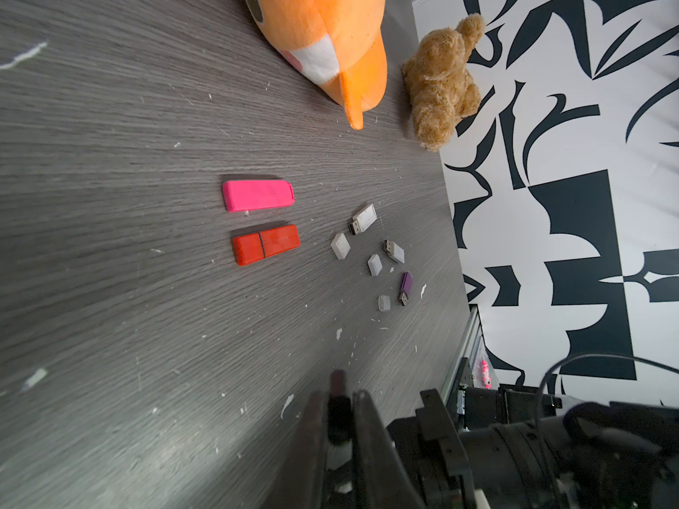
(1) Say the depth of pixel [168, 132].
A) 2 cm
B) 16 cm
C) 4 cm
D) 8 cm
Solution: B)
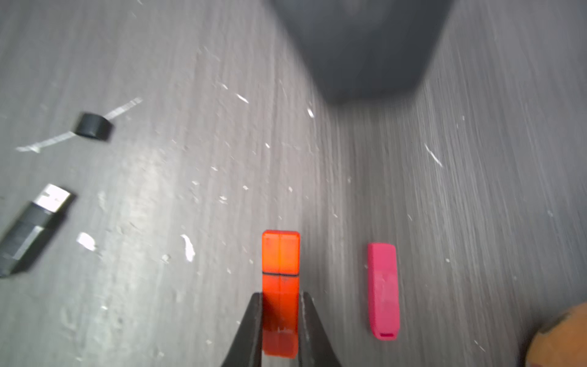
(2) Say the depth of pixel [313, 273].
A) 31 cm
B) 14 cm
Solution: B)
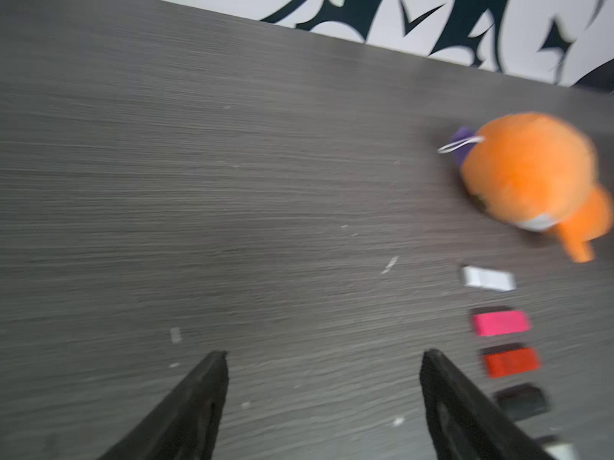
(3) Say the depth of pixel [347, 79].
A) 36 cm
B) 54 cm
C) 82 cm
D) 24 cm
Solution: A)
